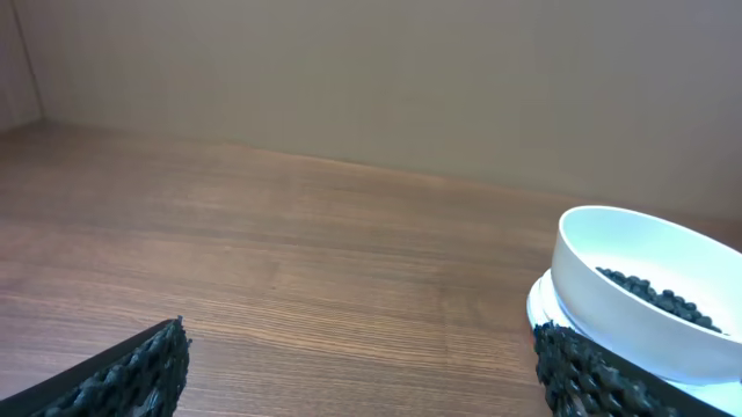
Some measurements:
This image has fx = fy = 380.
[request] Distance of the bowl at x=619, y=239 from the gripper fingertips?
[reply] 36.6 cm
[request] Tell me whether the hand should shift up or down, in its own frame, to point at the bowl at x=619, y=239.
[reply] down
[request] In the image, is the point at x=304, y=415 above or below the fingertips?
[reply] below
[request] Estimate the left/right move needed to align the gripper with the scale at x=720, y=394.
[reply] 26.1 cm right
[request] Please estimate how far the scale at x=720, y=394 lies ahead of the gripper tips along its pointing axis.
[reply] 12.0 cm
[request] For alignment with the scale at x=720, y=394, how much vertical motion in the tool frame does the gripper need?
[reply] 17.5 cm down
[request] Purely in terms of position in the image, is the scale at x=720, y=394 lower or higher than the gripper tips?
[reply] lower
